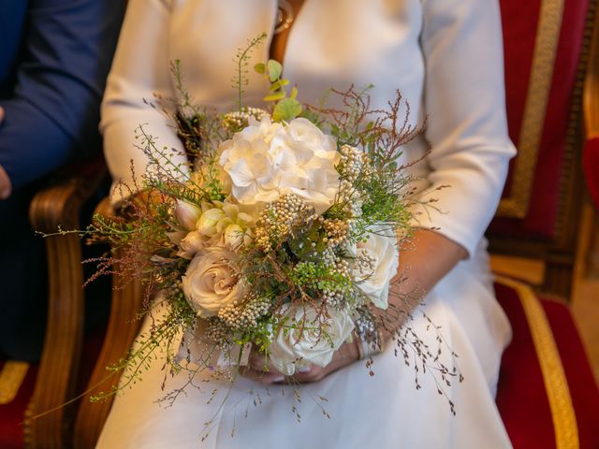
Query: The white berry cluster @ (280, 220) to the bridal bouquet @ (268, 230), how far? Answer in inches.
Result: It's about 0.7 inches.
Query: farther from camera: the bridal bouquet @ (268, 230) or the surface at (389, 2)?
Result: The surface at (389, 2) is further.
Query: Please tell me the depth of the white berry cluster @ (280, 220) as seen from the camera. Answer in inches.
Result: It's roughly 38.5 inches from the lens.
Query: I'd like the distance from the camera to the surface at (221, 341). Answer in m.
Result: Roughly 1.036 metres.
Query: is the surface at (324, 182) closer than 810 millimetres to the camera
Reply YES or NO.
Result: NO
